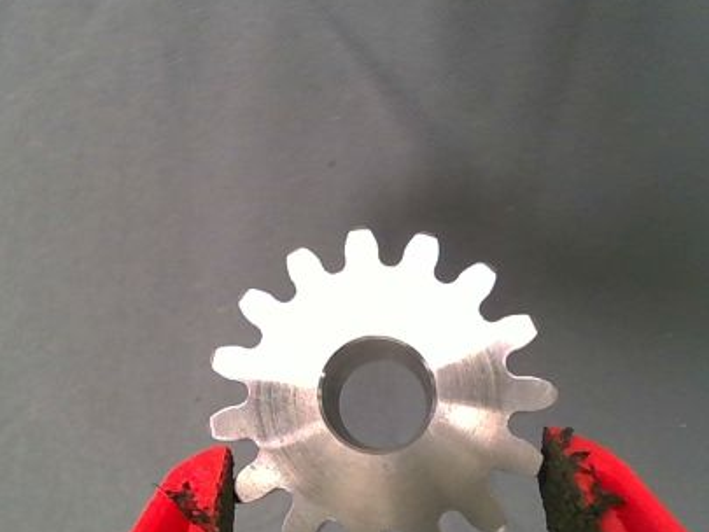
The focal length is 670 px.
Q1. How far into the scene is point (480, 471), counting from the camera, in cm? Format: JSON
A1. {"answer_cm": 8.8}

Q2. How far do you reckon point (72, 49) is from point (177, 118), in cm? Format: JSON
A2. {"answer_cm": 2.8}

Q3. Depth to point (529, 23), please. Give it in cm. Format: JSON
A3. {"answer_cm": 16.0}

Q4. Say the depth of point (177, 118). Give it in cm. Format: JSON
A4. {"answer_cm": 16.4}

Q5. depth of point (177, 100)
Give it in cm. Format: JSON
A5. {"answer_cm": 16.2}

